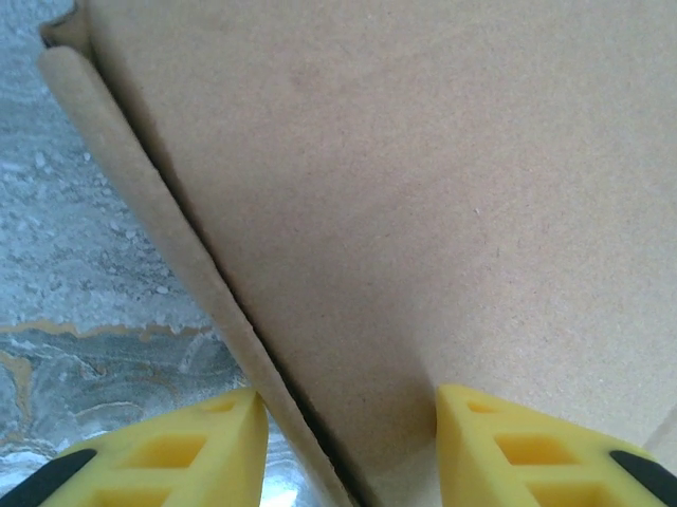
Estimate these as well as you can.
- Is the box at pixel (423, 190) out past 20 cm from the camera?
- no
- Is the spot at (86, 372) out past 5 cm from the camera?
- yes
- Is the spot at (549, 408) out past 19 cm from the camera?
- no
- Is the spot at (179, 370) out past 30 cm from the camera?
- no
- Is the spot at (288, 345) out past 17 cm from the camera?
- no
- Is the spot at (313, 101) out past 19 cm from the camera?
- no
